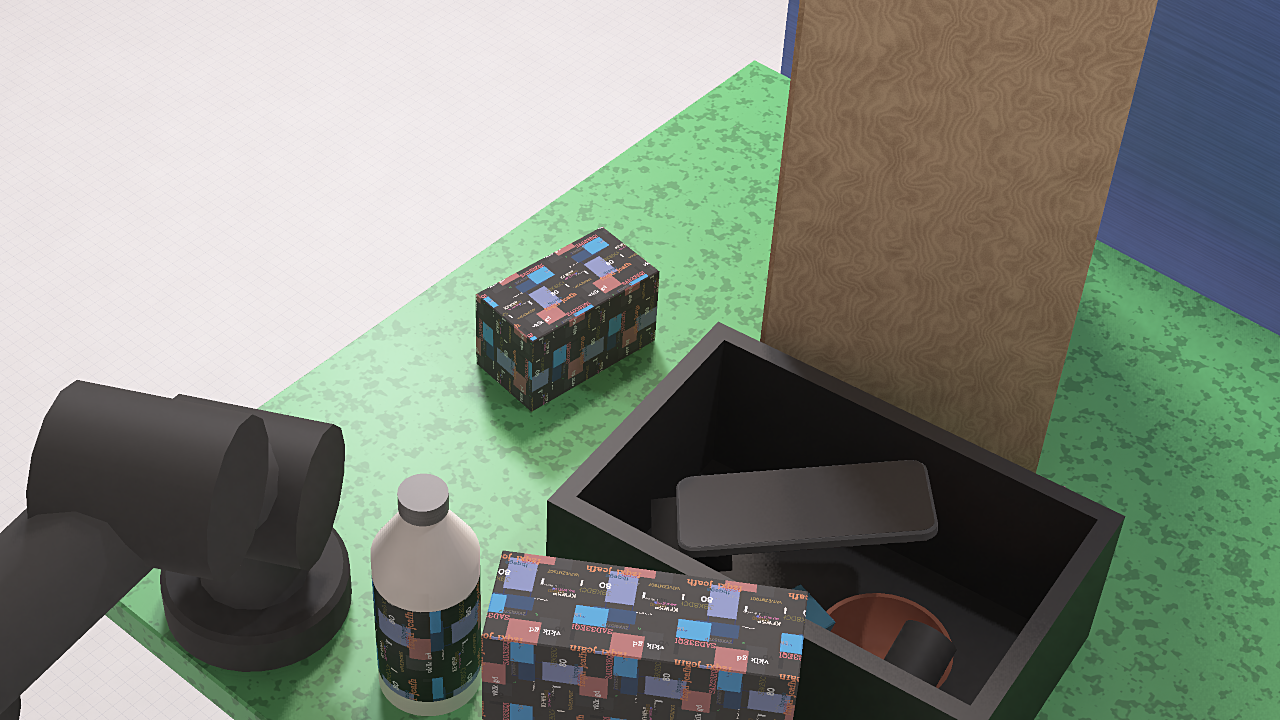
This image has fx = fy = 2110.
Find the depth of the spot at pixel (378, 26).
about 3.09 meters
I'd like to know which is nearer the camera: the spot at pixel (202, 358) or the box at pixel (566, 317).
the box at pixel (566, 317)
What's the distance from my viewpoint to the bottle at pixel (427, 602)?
about 1.25 meters
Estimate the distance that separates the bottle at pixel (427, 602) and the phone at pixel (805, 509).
about 0.25 meters
